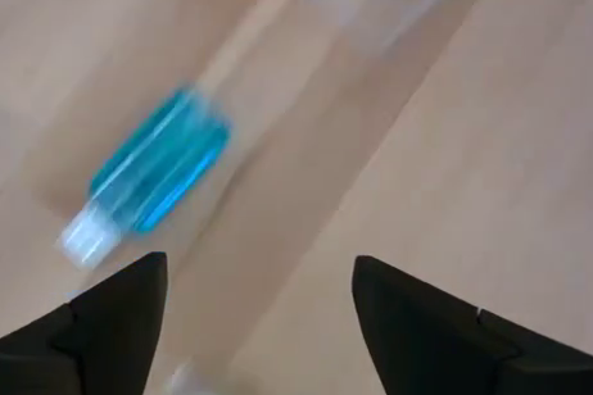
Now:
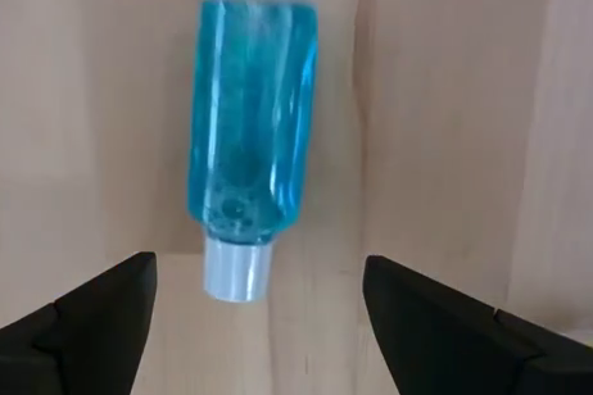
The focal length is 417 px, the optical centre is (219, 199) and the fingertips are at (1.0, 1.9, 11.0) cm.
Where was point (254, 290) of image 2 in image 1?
[88, 259]
